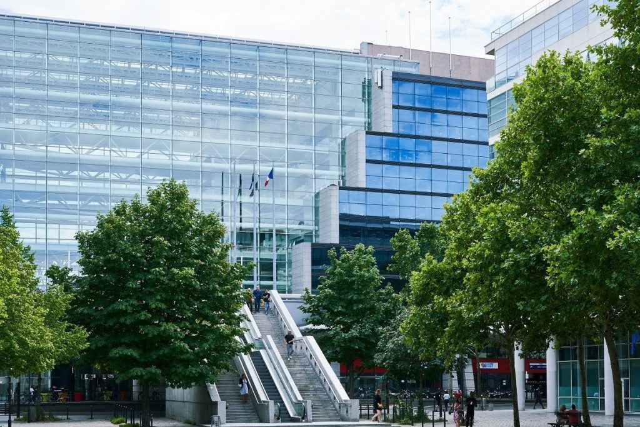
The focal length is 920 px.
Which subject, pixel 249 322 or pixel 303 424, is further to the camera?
pixel 249 322

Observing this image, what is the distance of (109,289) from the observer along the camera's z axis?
37.0 m

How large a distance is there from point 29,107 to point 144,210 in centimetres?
4582

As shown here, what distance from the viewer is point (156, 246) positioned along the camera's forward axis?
119 feet

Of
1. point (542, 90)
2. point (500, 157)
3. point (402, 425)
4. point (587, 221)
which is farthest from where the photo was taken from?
point (402, 425)

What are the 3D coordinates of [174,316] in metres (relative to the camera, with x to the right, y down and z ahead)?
(-5.82, 4.09, 36.91)

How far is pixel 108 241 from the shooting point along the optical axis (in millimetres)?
36781

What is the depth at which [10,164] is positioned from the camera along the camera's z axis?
78375mm

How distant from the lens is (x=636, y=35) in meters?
21.6

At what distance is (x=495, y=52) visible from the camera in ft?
195

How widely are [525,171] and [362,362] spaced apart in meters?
28.4

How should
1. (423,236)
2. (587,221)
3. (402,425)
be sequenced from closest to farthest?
(587,221), (402,425), (423,236)

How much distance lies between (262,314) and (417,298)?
16.4 m

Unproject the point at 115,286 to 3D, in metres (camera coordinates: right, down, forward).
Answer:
(-8.16, 2.92, 36.97)

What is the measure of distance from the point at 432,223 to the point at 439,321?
1053 inches

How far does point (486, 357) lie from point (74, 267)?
118 feet

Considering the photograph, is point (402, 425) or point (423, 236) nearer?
point (402, 425)

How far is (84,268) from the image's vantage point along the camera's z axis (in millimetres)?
37156

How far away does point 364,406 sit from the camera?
2339 inches

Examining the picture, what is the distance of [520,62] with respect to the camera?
182 feet

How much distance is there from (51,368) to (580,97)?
25.4m

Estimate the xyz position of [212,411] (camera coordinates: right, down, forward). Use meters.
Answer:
(-4.50, 8.24, 38.56)

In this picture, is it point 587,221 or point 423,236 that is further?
point 423,236
